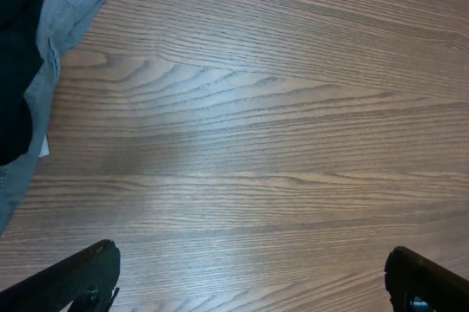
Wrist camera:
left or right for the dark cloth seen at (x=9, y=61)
left

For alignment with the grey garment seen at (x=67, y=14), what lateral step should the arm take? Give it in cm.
14.3 centimetres left

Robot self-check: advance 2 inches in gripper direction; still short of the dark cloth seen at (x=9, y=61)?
yes

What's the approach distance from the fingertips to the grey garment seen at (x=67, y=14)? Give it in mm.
around 168 millimetres

